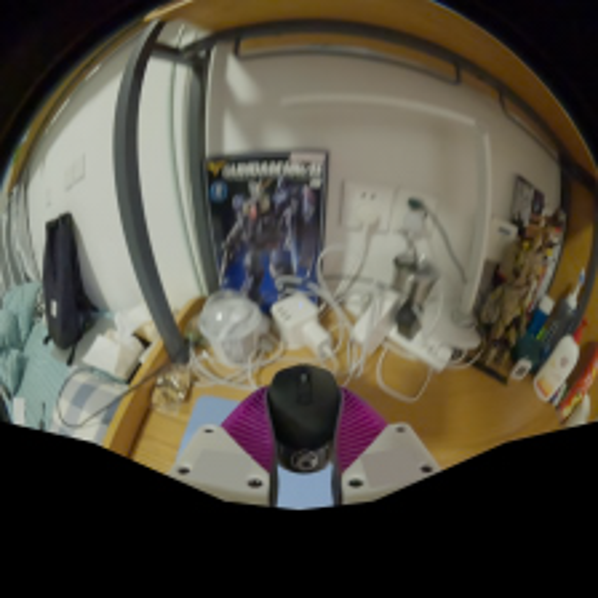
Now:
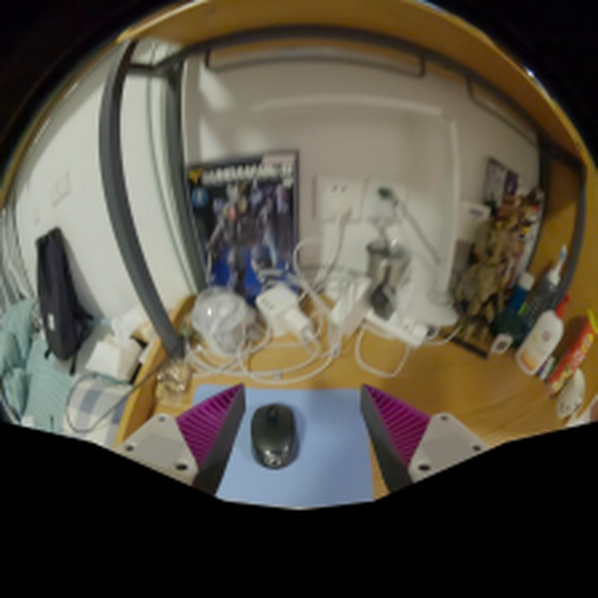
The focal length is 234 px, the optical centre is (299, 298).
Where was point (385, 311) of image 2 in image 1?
[411, 329]
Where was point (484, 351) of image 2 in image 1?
[504, 376]
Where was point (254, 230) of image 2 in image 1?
[276, 233]
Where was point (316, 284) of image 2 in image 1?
[337, 296]
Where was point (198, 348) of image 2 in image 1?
[204, 355]
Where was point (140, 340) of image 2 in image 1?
[142, 338]
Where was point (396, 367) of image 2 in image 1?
[417, 390]
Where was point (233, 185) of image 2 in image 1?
[256, 181]
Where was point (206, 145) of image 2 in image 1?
[230, 137]
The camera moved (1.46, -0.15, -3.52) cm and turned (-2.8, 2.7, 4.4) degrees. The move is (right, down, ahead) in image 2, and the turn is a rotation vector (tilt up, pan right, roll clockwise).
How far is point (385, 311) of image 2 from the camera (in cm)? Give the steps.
Match in image 1: (411, 329)
Lens distortion: too large to triangulate
Depth by eye ≈ 37.8 cm
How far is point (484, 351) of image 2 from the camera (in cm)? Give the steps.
Match in image 1: (504, 376)
Lens distortion: too large to triangulate
Depth by eye ≈ 36.2 cm
